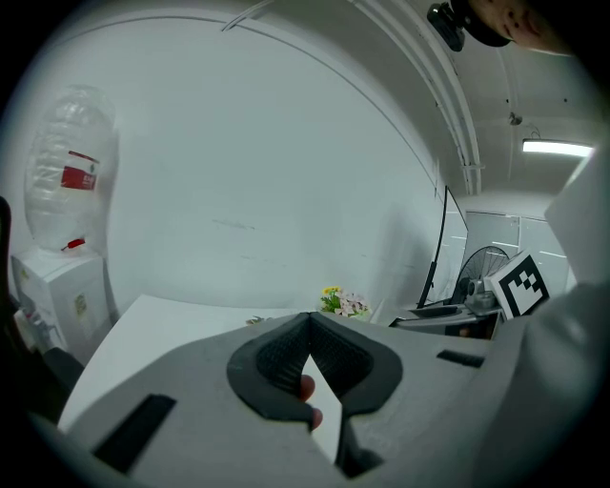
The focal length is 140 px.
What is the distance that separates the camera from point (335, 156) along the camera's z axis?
67.0cm

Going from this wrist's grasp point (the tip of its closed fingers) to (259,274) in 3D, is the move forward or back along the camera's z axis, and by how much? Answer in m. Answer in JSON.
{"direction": "forward", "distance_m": 0.466}

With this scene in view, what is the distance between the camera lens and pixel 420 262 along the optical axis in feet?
4.679

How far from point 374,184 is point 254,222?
2.489 ft

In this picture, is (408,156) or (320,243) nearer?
(320,243)

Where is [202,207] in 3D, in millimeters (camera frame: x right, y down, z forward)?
(-371, -128, 441)

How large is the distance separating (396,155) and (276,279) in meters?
1.261

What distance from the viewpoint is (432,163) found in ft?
4.564

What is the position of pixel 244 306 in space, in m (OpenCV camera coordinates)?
(-0.265, 0.270, 0.558)

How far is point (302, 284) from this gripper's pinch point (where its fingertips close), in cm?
59.3

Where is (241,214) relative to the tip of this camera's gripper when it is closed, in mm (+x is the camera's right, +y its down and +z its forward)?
(-254, -161, 403)

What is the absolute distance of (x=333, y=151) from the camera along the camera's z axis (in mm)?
660

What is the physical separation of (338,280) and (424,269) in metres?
1.550

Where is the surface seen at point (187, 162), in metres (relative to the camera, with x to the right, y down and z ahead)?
(-0.425, -0.288, 0.386)

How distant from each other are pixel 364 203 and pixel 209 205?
79.1 centimetres

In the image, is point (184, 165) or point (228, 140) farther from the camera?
point (228, 140)

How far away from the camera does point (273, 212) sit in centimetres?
56.8

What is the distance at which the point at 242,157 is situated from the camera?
0.478 meters

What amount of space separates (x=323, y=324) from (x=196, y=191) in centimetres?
57.3

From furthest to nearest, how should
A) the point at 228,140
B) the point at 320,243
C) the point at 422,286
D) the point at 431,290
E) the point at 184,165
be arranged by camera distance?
the point at 422,286
the point at 431,290
the point at 320,243
the point at 228,140
the point at 184,165

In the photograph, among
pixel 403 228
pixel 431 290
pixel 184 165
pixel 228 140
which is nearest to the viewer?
pixel 184 165

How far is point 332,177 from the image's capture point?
0.679m

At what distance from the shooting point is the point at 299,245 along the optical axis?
2.120ft

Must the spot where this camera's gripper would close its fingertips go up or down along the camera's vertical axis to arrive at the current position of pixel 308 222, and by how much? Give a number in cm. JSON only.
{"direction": "up", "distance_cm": 14.8}

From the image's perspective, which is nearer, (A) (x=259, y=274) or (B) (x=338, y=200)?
(A) (x=259, y=274)

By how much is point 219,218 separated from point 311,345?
52.4cm

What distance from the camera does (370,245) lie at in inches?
35.04
